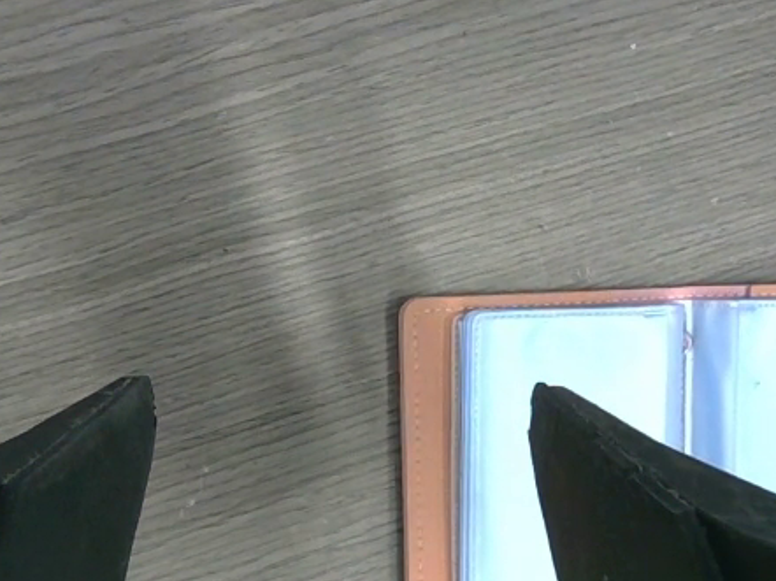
Right now, the salmon-tan folding leather-look wallet at x=764, y=374 is 13.5 cm from the gripper tips.
